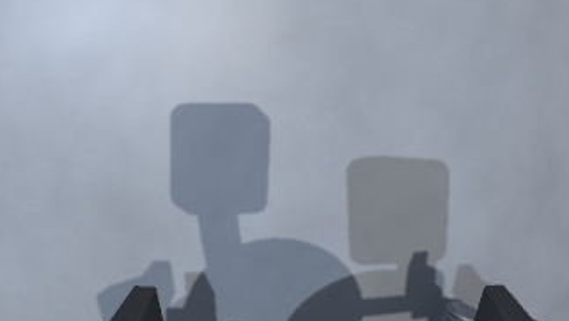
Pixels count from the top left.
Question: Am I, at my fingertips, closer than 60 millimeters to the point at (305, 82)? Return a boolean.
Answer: false

